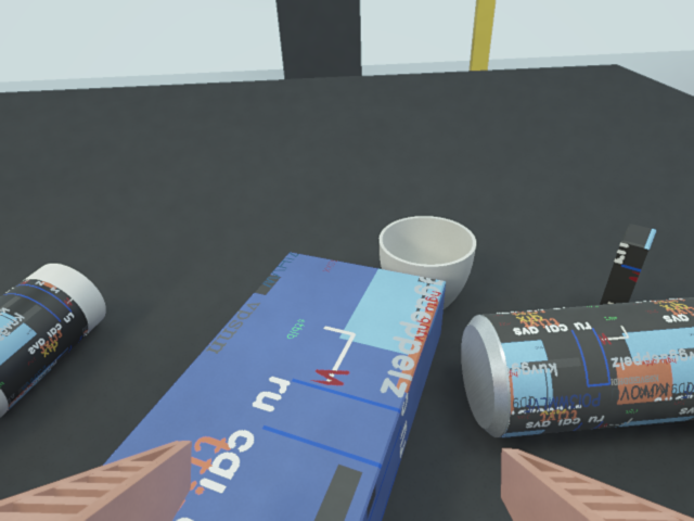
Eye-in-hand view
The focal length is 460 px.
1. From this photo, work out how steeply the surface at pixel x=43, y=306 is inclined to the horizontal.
42°
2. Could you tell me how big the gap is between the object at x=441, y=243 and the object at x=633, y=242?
0.070 meters
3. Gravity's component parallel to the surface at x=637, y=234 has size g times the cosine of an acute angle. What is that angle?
90°
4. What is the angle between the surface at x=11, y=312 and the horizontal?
20°
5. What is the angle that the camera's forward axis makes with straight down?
56°
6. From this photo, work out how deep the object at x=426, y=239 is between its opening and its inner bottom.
0.037 meters
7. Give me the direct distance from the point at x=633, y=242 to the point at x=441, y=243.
0.108 meters
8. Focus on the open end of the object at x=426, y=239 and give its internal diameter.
0.053 meters
